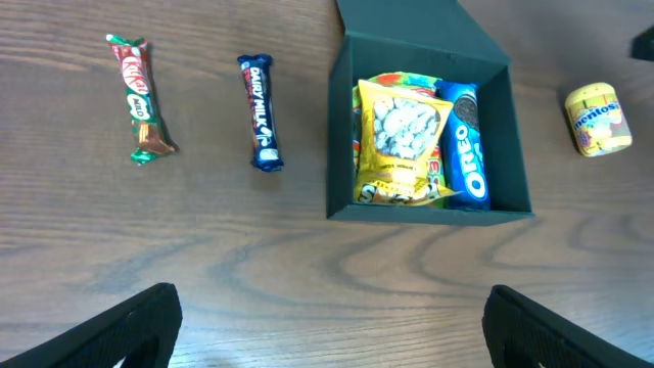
What depth would a depth sensor at the camera report for the surface at (249, 242) (centimeters)? Tell me briefly.
34.0 centimeters, roughly.
Tell me the distance between the camera and the surface at (66, 309). [centimeters] Answer in a sentence.
It's roughly 28.9 centimeters from the lens.
Guess how far the surface at (337, 150) is from the lens. [centimeters] Answer in a sentence.
It's 34.8 centimeters away.
how about the surface at (338, 125), is it farther than 15 centimeters from the camera
Yes
Of the surface at (530, 43) and the surface at (363, 330), which sits deeper in the scene? Answer in a sentence.
The surface at (530, 43) is farther.
Camera distance of the surface at (196, 201) (centimeters)? Tell me briefly.
Close to 33.8 centimeters.
